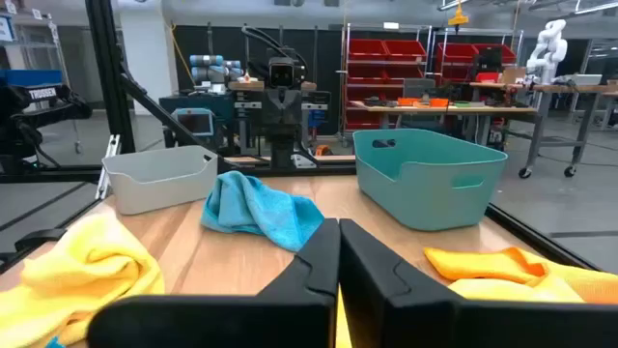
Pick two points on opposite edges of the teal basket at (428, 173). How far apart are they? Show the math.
Real size ≈ 24.0 cm
Edges: (357, 160), (489, 199)
Size in the image = √((489 − 357)² + (199 − 160)²) = 138 px
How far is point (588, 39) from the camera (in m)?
4.165
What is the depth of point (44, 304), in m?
0.283
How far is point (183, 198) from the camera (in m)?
0.589
